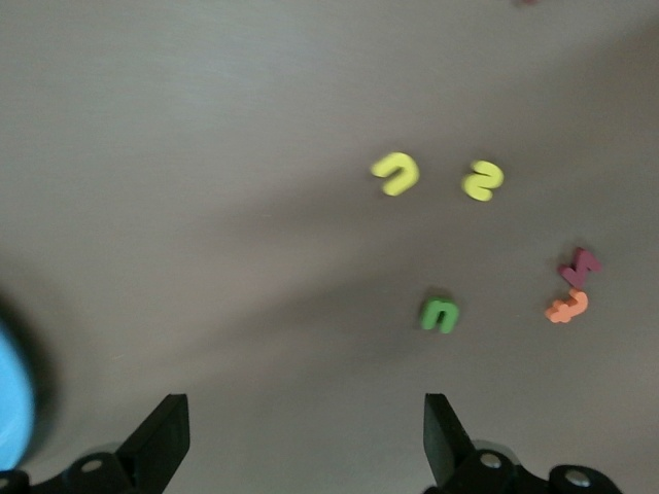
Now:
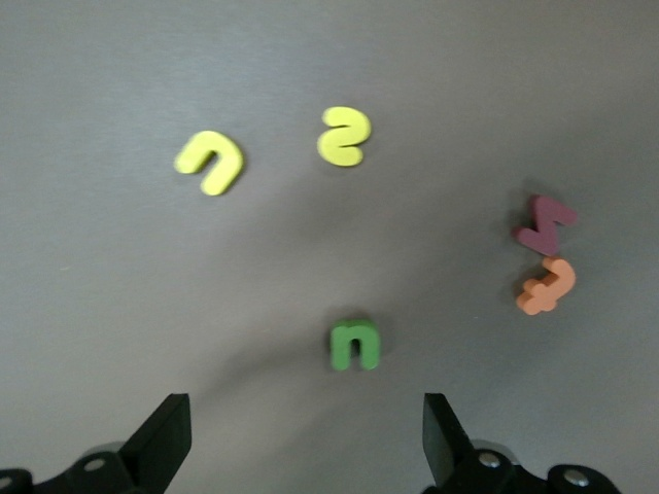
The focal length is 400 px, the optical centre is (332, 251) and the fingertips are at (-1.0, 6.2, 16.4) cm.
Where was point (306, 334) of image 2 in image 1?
[410, 300]
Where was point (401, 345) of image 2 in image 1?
[466, 321]
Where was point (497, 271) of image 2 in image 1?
[540, 289]
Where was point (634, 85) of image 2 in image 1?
out of view
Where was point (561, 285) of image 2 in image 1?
[577, 308]
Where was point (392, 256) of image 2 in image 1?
[481, 264]
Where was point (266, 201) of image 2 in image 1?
[419, 207]
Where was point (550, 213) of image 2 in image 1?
[586, 261]
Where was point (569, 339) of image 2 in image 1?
[569, 343]
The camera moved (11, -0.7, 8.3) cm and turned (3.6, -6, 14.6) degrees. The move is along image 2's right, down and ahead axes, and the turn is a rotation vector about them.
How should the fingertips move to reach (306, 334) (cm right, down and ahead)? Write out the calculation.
Match in image 1: (410, 300)
Lens distortion: small
With the camera's turn undone = (410, 300) rotated by (-3.6, 6, -14.6) degrees = (469, 300)
Shift in x = 469 - 306 = 163 px
Pixels from centre = 469 - 332 = 137 px
Depth = (focal length * move right - pixels from centre * move ahead) / shift = (400 * 11 - 137 * 8.3) / 163 = (4400 - 1137.1) / 163 = 3262.9 / 163 = 20.0 cm
Right of the camera = (x - centre x) * depth / focal length = (306 - 332) * 20.0 / 400 = -1.3 cm
Down from the camera = (y - centre y) * depth / focal length = (334 - 251) * 20.0 / 400 = 4.2 cm
Offset = (right, down, depth) - fingertips = (-1.3, 4.2, 20.0) - (-1.0, 6.2, 16.4) = (-0.3, -2.0, 3.6) cm
Between the fingers? no
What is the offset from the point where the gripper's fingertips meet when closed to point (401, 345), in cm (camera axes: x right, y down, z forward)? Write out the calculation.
Match in image 1: (466, 321)
Lens distortion: small
With the camera's turn undone = (466, 321) rotated by (-3.6, 6, -14.6) degrees = (533, 307)
Shift in x = 533 - 401 = 132 px
Pixels from centre = 533 - 332 = 201 px
Depth = (focal length * move right - pixels from centre * move ahead) / shift = (400 * 11 - 201 * 8.3) / 132 = (4400 - 1668.3) / 132 = 2731.7 / 132 = 20.7 cm
Right of the camera = (x - centre x) * depth / focal length = (401 - 332) * 20.7 / 400 = 3.6 cm
Down from the camera = (y - centre y) * depth / focal length = (345 - 251) * 20.7 / 400 = 4.9 cm
Offset = (right, down, depth) - fingertips = (3.6, 4.9, 20.7) - (-1.0, 6.2, 16.4) = (4.6, -1.3, 4.3) cm
Between the fingers? no
